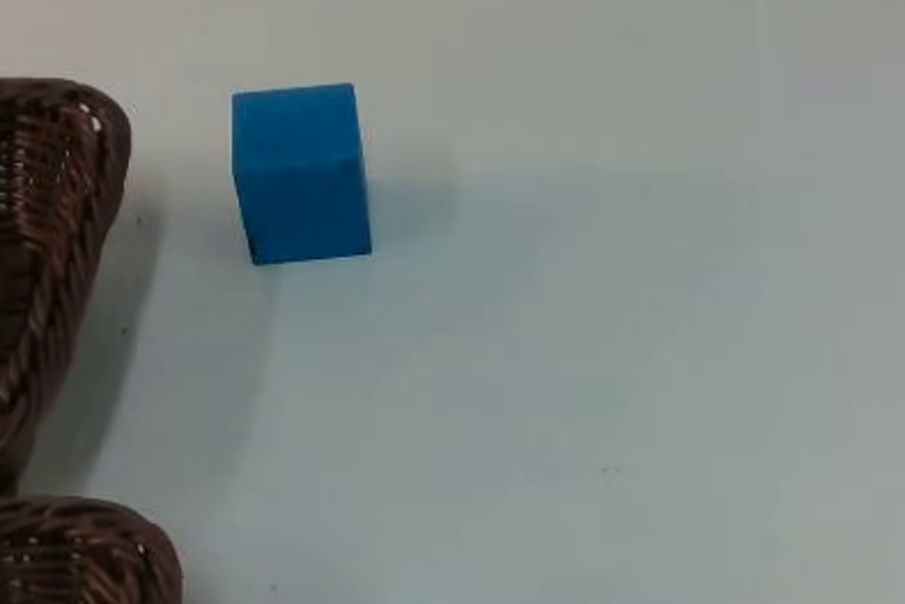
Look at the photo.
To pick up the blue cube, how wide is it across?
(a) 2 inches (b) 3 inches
(a)
